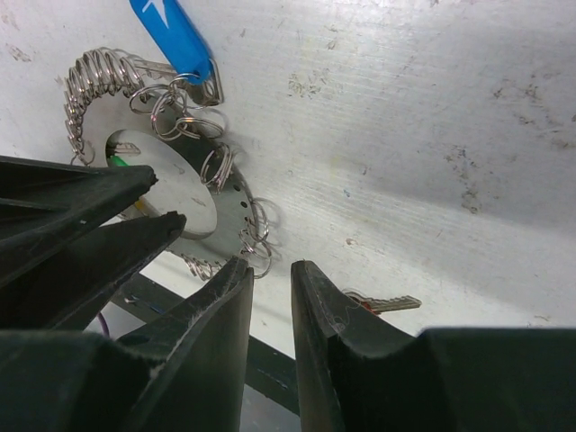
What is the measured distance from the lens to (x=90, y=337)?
0.116 feet

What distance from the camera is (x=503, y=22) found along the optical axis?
10.5 cm

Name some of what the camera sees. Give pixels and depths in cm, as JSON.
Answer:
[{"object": "blue-tagged key", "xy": [174, 36], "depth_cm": 16.0}]

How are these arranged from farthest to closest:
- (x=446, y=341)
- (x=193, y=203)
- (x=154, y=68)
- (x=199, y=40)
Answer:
(x=193, y=203) > (x=154, y=68) > (x=199, y=40) > (x=446, y=341)

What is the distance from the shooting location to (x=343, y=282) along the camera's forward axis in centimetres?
22.1

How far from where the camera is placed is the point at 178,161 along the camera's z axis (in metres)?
0.23

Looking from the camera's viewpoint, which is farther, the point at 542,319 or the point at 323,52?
the point at 542,319

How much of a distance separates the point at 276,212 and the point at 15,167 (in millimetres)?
123

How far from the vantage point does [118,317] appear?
56.9cm

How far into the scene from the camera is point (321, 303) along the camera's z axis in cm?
9.4

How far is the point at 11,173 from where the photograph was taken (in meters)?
0.17

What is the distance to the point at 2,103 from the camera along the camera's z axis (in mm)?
301

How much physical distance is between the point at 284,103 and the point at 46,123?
219 millimetres

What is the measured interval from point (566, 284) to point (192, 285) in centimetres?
27.5

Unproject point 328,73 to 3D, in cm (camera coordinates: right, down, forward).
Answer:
(1.5, -5.1, 14.1)

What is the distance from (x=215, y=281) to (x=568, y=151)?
0.11 metres

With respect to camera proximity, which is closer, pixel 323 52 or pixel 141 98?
pixel 323 52

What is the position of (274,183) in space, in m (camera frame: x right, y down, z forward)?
(-0.007, -0.016, 0.196)
